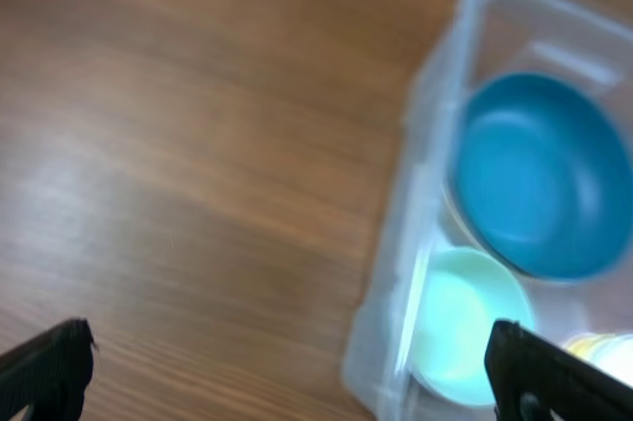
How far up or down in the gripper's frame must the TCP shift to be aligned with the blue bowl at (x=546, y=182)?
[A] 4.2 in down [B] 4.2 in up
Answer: A
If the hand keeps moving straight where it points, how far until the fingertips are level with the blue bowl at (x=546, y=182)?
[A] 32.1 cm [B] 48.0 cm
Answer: A
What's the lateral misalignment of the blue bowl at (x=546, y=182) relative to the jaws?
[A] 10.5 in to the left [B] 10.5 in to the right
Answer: B
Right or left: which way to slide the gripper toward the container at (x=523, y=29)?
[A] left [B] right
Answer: B
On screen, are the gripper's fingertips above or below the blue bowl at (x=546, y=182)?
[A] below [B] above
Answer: A
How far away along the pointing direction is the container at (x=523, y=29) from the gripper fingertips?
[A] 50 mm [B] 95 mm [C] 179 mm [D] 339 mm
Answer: D
